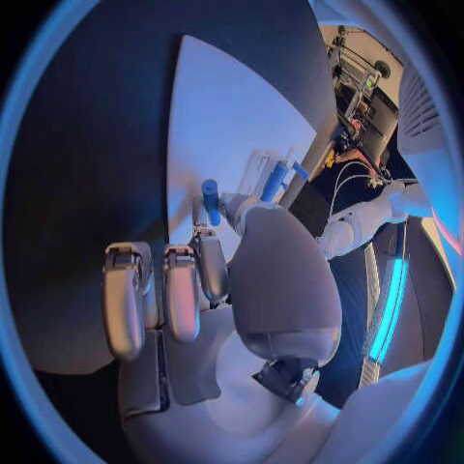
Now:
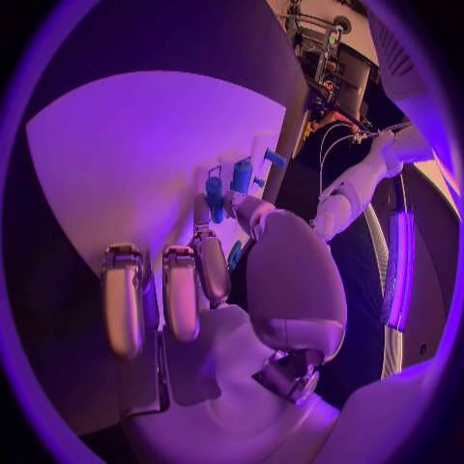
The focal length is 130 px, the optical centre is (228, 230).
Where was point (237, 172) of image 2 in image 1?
[278, 166]
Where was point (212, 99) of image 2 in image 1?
[276, 107]
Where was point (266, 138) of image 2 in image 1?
[297, 151]
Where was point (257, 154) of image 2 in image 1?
[290, 161]
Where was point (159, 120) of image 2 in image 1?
[249, 105]
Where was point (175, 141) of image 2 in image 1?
[251, 124]
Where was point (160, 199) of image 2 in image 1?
[229, 159]
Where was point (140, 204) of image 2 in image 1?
[218, 154]
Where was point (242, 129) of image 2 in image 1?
[285, 136]
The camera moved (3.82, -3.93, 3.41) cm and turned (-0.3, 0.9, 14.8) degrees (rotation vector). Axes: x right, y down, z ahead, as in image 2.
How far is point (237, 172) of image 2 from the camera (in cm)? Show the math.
In image 1: (278, 166)
Lens distortion: too large to triangulate
Depth by eye ≈ 13.9 cm
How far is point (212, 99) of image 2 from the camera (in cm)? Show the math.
In image 1: (276, 107)
Lens distortion: too large to triangulate
Depth by eye ≈ 9.1 cm
